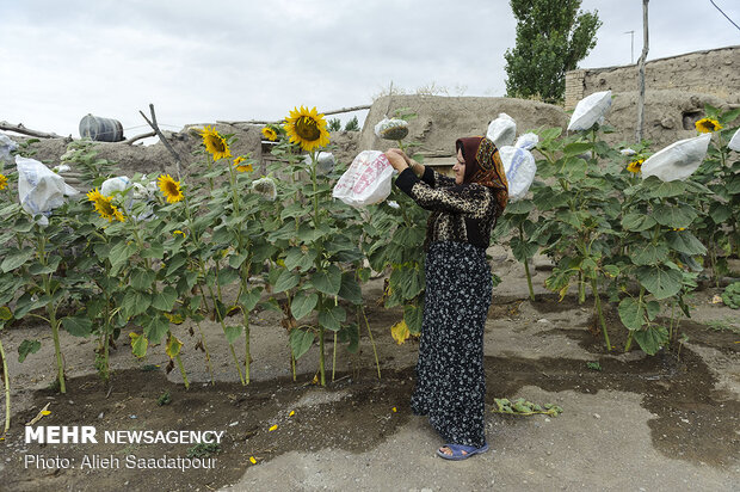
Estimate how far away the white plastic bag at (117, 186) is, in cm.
253.7
